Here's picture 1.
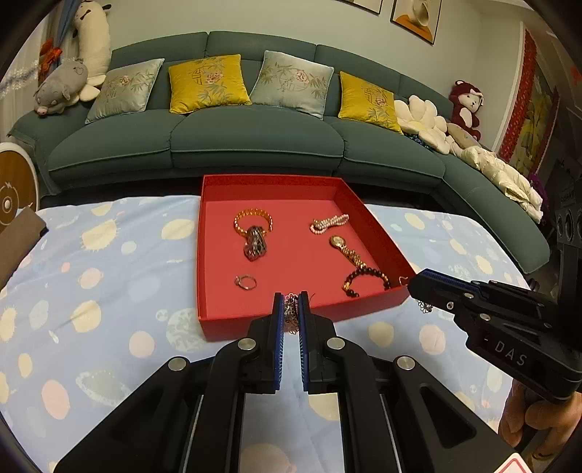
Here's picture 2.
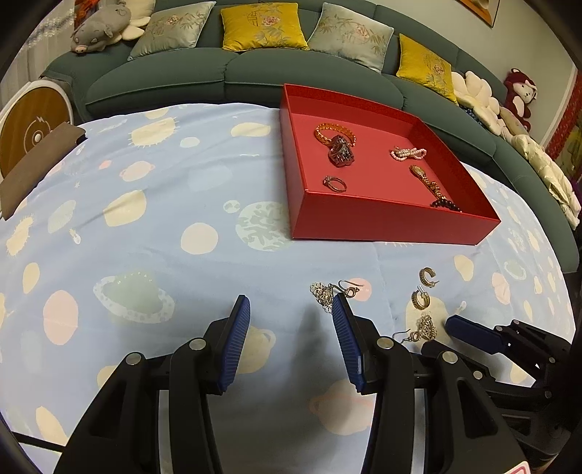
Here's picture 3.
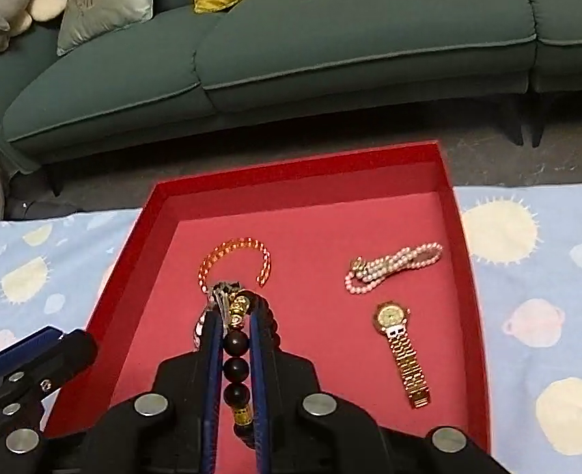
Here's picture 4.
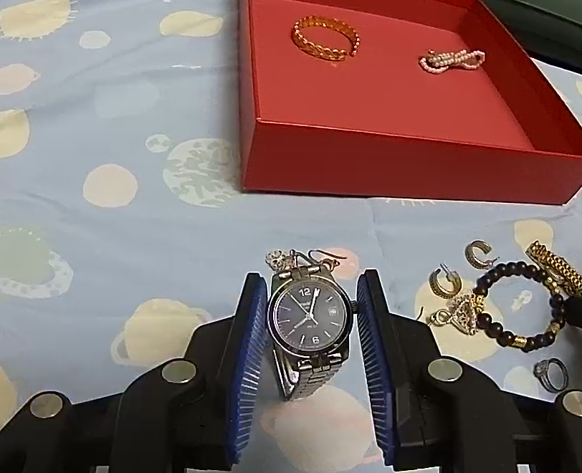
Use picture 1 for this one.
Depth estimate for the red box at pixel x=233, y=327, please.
~17.9 cm

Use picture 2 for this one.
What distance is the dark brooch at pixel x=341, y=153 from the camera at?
~23.1 cm

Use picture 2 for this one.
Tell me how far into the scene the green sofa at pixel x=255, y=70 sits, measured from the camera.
~61.6 cm

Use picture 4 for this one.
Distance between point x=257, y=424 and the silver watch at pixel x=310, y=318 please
~7.6 cm

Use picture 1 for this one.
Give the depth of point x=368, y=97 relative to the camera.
~108.4 cm

